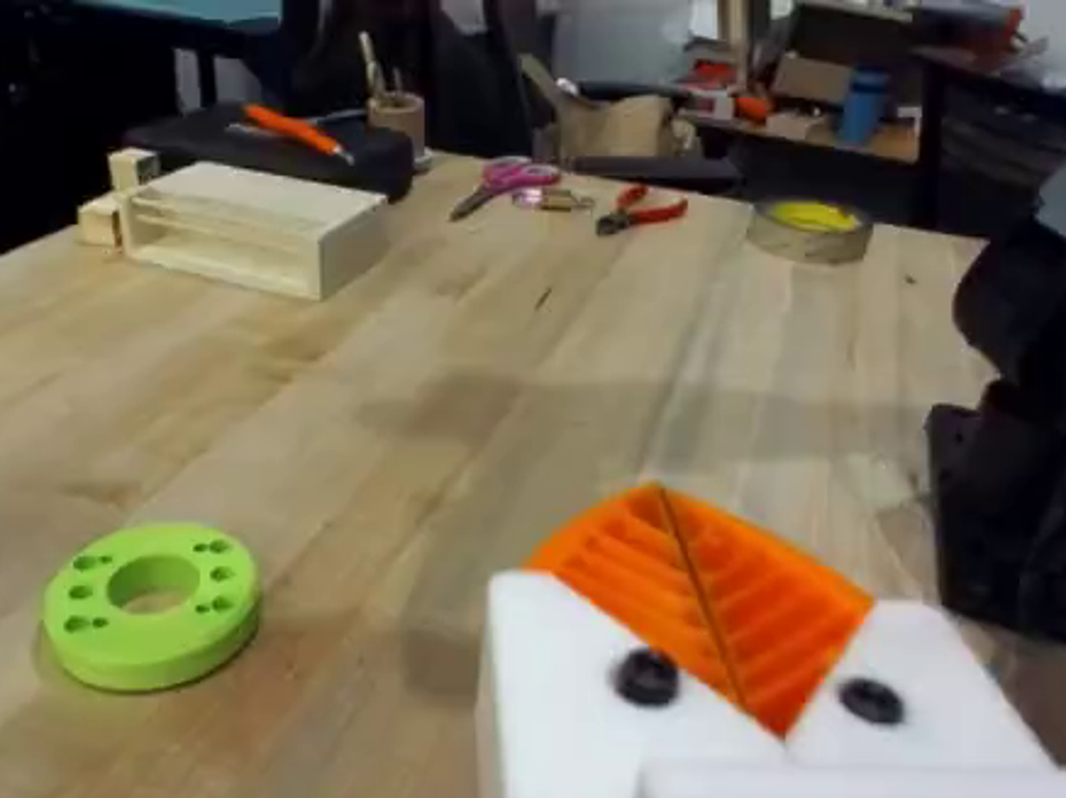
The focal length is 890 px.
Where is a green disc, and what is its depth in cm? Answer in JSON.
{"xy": [152, 594], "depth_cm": 39.5}
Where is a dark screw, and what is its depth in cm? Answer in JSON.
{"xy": [645, 672], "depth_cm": 11.5}
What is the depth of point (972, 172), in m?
1.44
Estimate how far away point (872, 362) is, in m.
0.63
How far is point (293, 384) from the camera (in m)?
0.56
